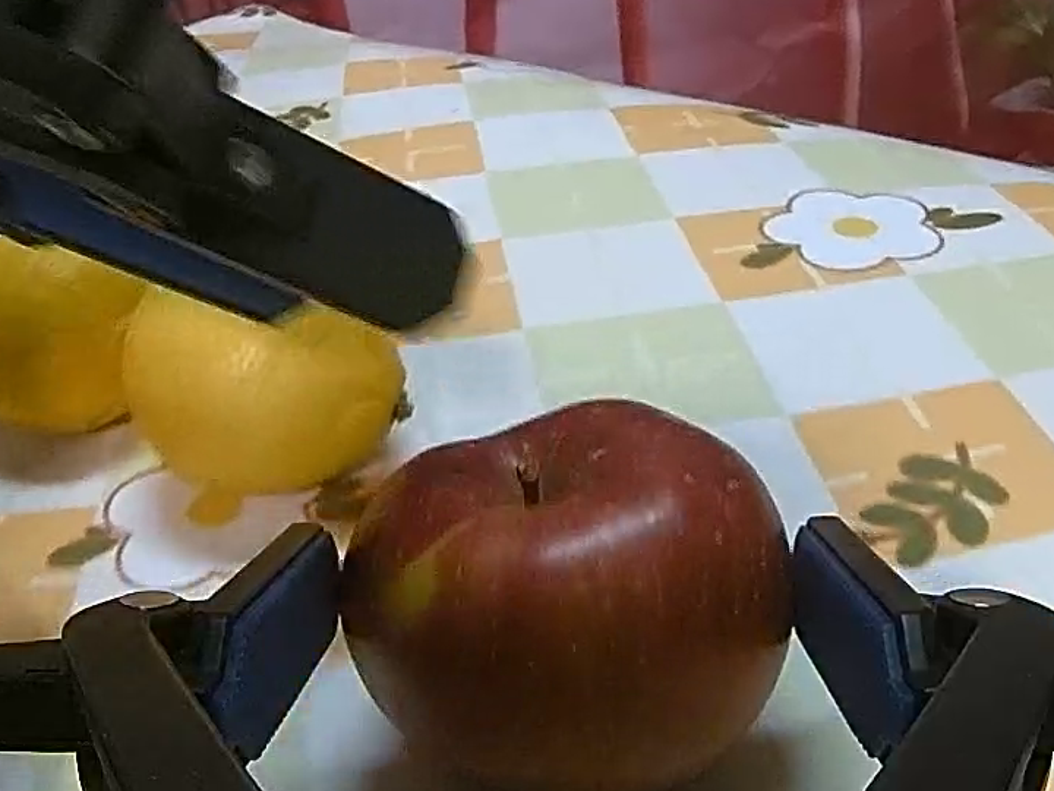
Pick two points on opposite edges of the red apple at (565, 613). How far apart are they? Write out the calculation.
Physical size: about 5.7 cm
Opposite edges: (362, 679), (786, 543)
Apparent size = sqrt((786 - 362)^2 + (679 - 543)^2) = 445 px
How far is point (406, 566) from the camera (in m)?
0.127
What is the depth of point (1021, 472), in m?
0.221
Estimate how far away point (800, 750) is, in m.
0.168
